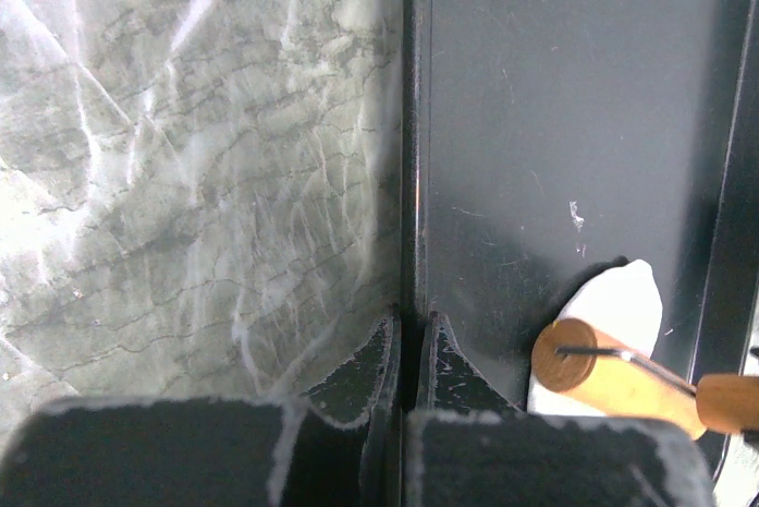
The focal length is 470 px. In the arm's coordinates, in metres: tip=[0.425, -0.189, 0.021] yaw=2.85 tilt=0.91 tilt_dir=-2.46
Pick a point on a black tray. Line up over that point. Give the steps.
Black tray: pixel (609, 106)
Going straight down, the gripper lands at: (403, 312)
Gap right in the image ~ 0.098 m
Gap up in the image ~ 0.074 m
Image right, in the arm's axes = (cos(yaw), sin(yaw)) = (cos(2.85), sin(2.85)) = (-0.958, 0.287)
Image up, in the arm's axes = (-sin(yaw), cos(yaw)) = (-0.287, -0.958)
Move = gap right * image right + gap up * image up = 0.098 * (-0.958, 0.287) + 0.074 * (-0.287, -0.958) = (-0.115, -0.043) m
Goal = tip + move = (0.425, -0.189) + (-0.115, -0.043) = (0.310, -0.232) m
Distance to move = sqrt((-0.115)**2 + (-0.043)**2) = 0.123 m
Lined up before moving (within 0.02 m)? 0.123 >= 0.02, so no
